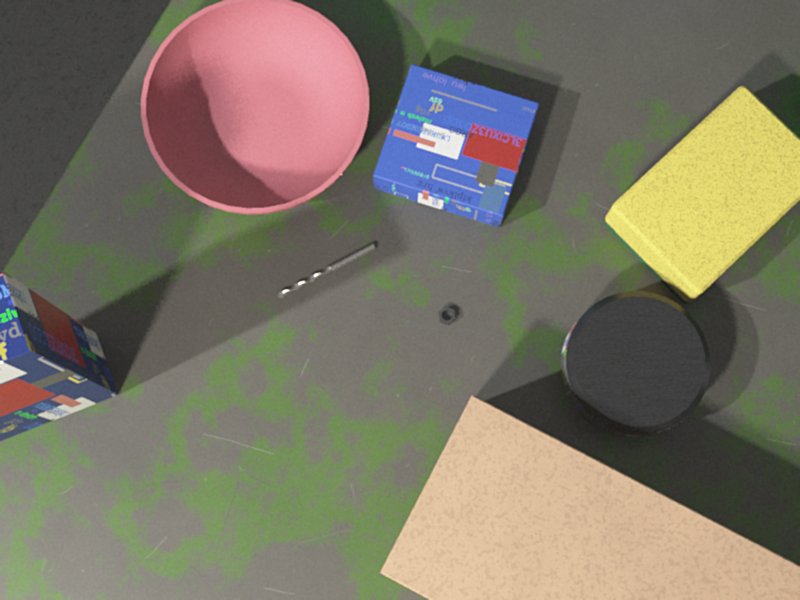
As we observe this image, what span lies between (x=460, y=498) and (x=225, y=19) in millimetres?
331

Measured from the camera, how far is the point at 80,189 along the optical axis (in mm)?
784

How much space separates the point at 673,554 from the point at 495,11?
1.185 ft

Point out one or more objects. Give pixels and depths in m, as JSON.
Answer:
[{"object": "sponge", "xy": [711, 195], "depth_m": 0.744}]

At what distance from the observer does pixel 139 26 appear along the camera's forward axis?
5.349 feet

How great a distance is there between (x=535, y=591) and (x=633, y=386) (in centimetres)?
13.6

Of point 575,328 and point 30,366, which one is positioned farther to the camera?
point 575,328

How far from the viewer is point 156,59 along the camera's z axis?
758mm

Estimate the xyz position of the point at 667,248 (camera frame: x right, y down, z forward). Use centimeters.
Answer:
(15.9, -3.1, 73.8)

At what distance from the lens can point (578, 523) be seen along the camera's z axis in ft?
2.216

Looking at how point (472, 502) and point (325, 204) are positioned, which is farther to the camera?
point (325, 204)

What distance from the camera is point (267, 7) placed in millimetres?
771

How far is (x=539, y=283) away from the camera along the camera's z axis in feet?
2.533

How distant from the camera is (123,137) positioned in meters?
0.791

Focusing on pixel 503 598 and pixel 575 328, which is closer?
pixel 503 598

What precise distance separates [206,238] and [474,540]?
0.839ft

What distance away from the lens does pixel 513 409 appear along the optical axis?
0.757 meters

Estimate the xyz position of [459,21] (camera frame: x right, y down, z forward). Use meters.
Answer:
(0.038, -0.180, 0.805)
